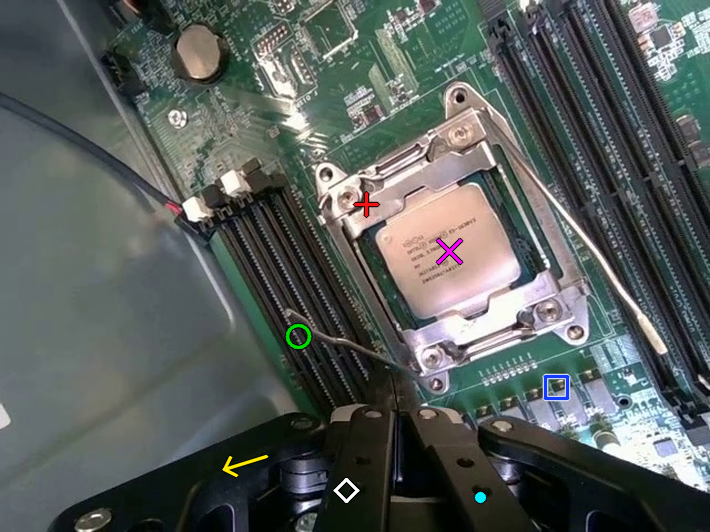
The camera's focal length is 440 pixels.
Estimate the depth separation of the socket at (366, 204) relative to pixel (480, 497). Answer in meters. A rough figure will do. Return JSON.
{"value_m": 0.09}
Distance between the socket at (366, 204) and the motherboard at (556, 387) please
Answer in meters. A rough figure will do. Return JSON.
{"value_m": 0.10}
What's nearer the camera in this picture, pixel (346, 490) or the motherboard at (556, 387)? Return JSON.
{"value": "pixel (346, 490)"}
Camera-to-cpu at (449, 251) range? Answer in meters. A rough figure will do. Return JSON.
{"value_m": 0.16}
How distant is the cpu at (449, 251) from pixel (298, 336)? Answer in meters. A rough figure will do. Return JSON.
{"value_m": 0.07}
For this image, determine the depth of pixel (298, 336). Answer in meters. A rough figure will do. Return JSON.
{"value_m": 0.19}
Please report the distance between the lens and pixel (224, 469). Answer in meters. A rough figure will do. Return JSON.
{"value_m": 0.09}
